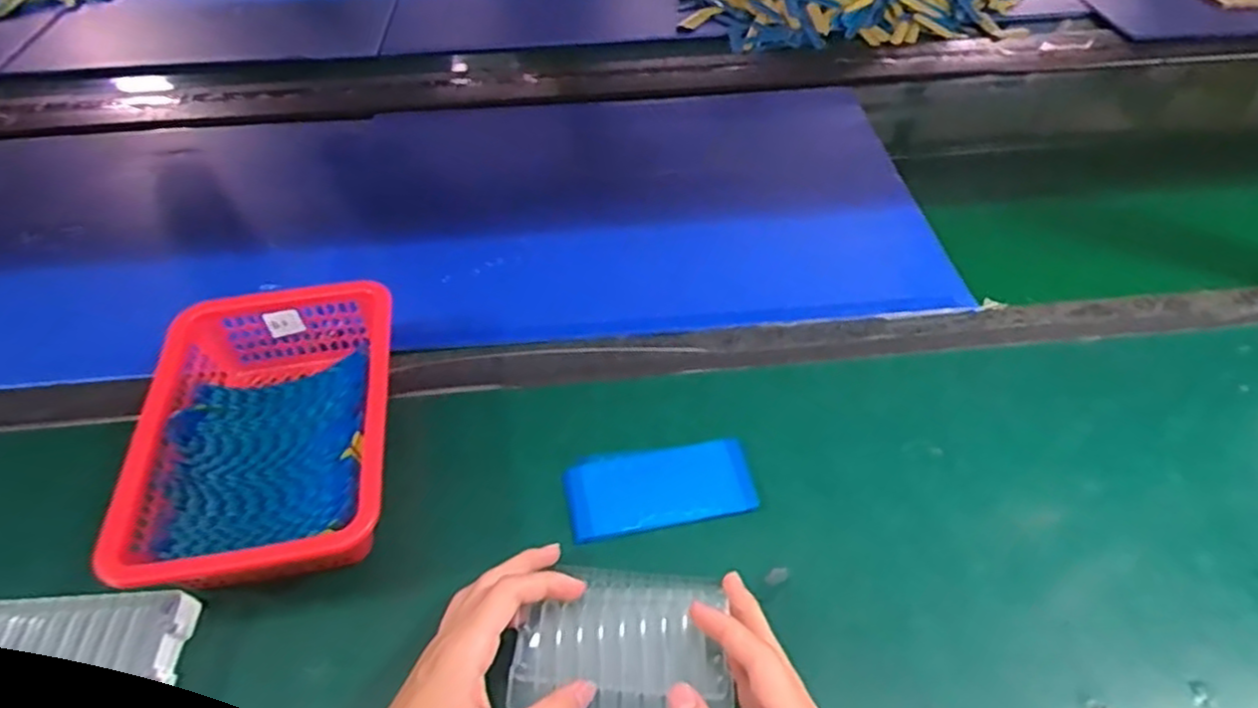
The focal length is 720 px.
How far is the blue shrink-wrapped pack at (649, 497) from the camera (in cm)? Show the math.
Edges: (566, 505), (748, 470)
Real size ≈ 12.5 cm
Size in pixels = √((748 - 566)² + (505 - 470)²) = 185 px
Distance = focal length · real size / size in pixels = 720 · 12.5 / 185 = 48.6 cm
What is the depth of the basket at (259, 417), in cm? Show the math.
Edges: (244, 295), (244, 582)
Real size ≈ 19.4 cm
Size in pixels = 582 - 295 = 287 px
Distance = focal length · real size / size in pixels = 720 · 19.4 / 287 = 48.7 cm
